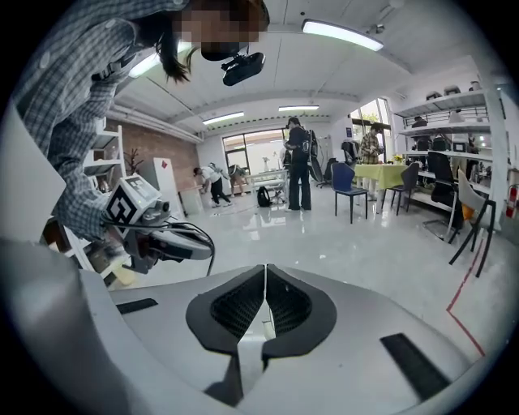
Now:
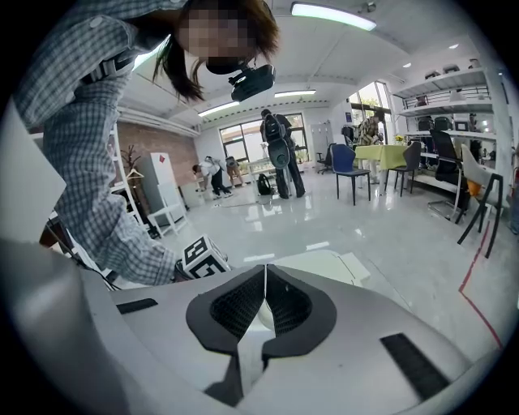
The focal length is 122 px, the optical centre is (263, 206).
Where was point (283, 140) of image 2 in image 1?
moved
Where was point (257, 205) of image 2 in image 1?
[255, 216]
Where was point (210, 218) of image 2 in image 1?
[209, 228]
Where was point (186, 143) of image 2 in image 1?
[189, 149]
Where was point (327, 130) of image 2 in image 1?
[327, 145]
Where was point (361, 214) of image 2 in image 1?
[357, 232]
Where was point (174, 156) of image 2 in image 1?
[176, 161]
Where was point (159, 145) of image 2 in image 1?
[162, 150]
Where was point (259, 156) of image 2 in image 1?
[260, 167]
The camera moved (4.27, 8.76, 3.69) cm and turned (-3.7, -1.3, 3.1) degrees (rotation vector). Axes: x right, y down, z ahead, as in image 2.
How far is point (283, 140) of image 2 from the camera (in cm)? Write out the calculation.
In image 1: it moved, so can't triangulate
Depth by eye ≈ 170.9 cm
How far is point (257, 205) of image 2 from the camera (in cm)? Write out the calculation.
In image 1: (255, 216)
Lens distortion: small
Without the rotation = (255, 216) rotated by (3.7, 1.3, -3.1) degrees = (258, 208)
Parallax in y = 208 − 205 = 3 px, too small to triangulate
Depth by eye ≈ 225.0 cm
